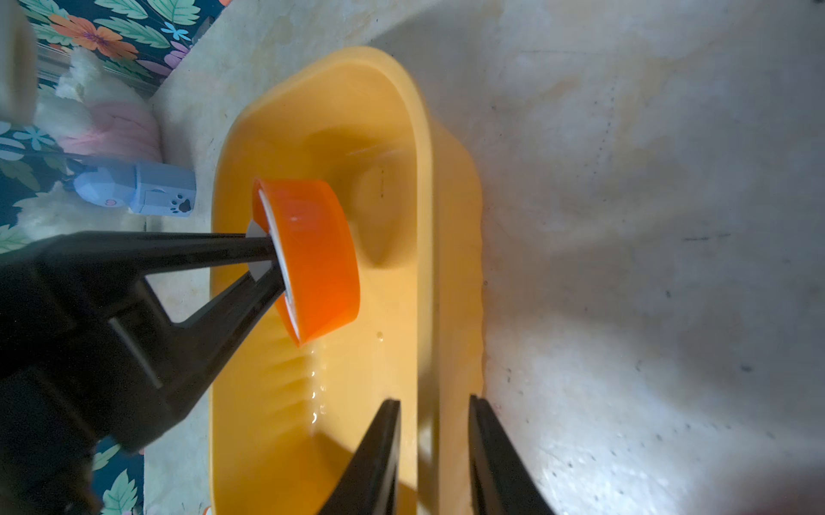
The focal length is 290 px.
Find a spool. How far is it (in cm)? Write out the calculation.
Pixel: (317, 254)
Edges: (276, 180), (339, 327)
Size in the image = sqrt((339 - 276)^2 + (327 - 180)^2) = 160 px
Physical size: about 7.0 cm
Distance from the camera = focal length * physical size / size in the image = 290 * 7.0 / 160 = 12.7 cm
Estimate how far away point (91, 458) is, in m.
0.085
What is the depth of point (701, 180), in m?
0.101
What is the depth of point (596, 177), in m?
0.119
